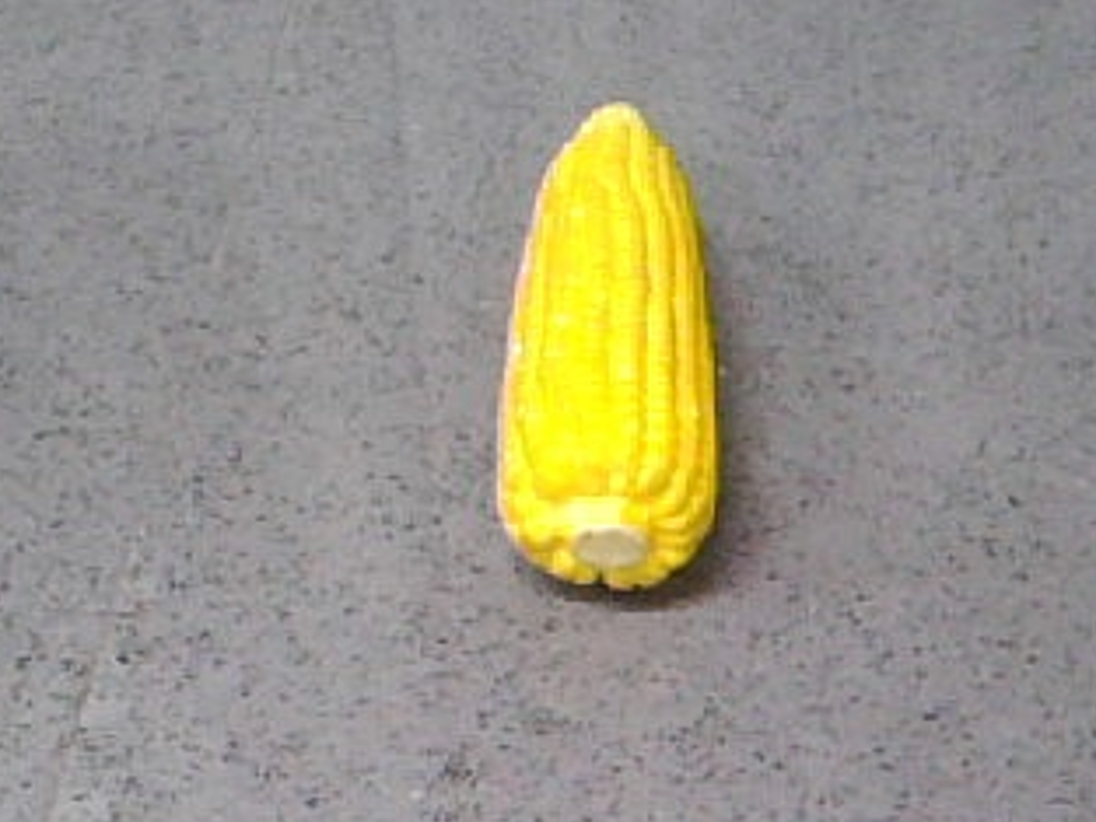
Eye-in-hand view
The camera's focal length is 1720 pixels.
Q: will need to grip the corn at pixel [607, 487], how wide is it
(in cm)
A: roughly 4.9 centimeters
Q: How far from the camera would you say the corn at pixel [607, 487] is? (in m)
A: Roughly 0.379 meters.
